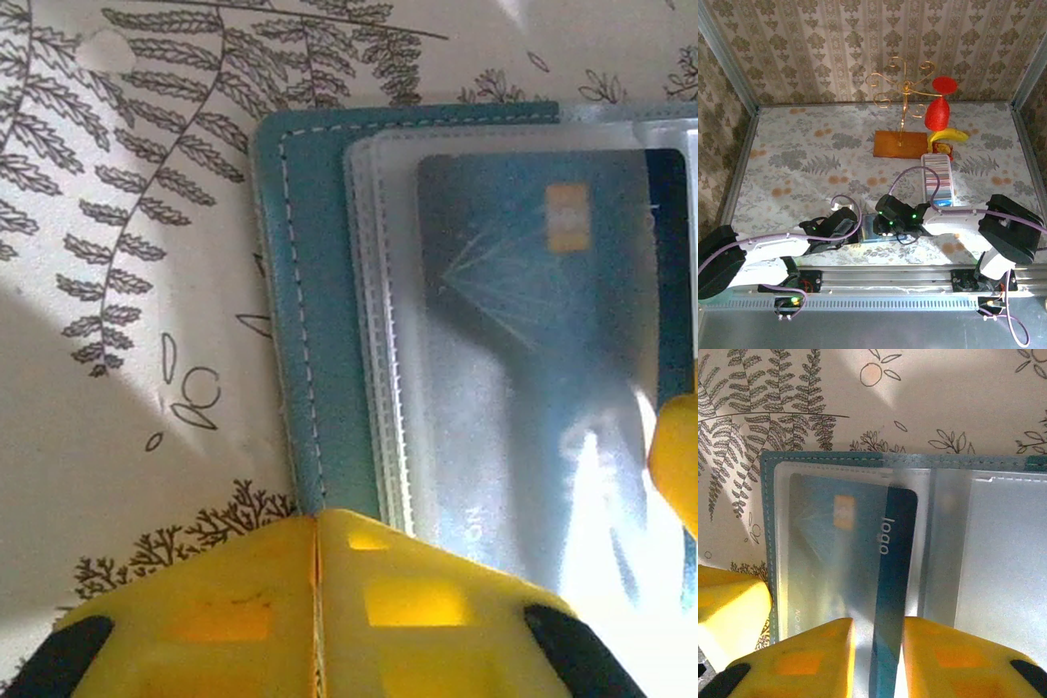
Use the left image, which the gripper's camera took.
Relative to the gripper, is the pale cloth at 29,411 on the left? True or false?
True.
